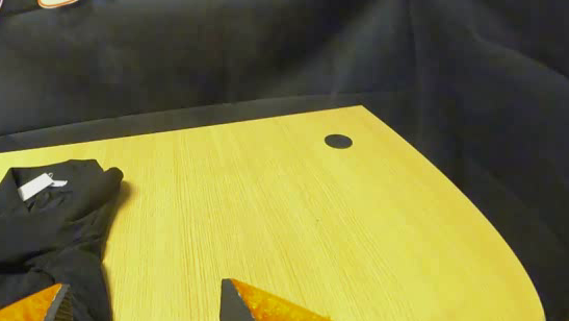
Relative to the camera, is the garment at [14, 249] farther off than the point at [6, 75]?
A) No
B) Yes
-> A
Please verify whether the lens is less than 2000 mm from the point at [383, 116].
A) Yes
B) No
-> A
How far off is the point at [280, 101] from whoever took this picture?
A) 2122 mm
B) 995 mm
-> B
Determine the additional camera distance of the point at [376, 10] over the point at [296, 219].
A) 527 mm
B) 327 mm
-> A
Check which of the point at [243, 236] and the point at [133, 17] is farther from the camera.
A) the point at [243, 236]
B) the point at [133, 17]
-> B
